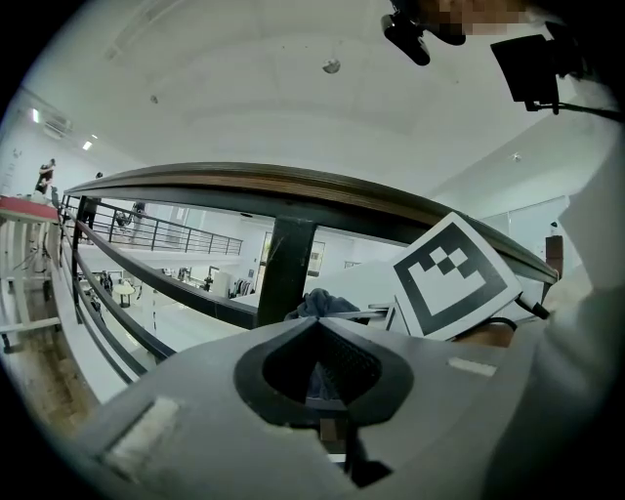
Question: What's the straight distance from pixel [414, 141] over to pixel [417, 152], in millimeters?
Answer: ~325 mm

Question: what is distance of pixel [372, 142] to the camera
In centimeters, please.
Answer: ~275.6 cm

